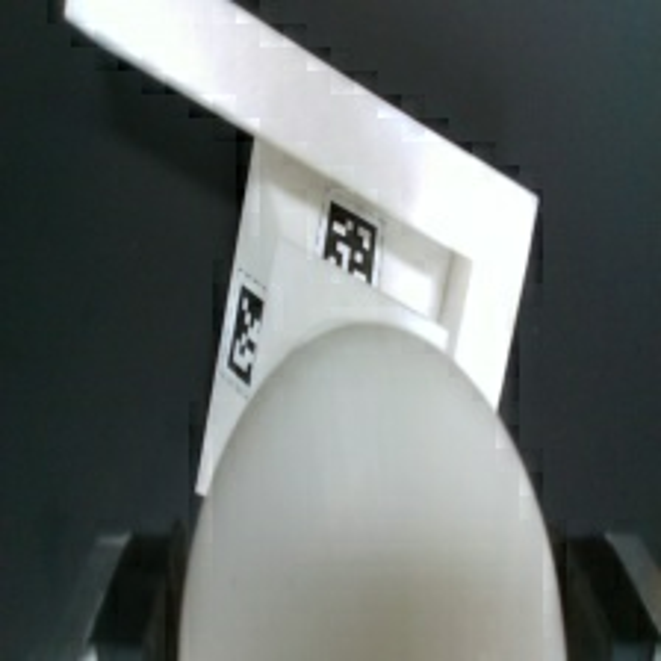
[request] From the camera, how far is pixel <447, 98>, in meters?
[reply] 0.197m
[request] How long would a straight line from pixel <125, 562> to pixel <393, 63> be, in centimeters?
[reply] 15.5cm
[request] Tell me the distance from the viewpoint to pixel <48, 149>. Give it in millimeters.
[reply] 185mm
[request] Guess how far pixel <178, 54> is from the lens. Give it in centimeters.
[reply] 15.8cm
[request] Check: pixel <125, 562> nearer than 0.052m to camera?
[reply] nope
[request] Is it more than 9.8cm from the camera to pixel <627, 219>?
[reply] yep
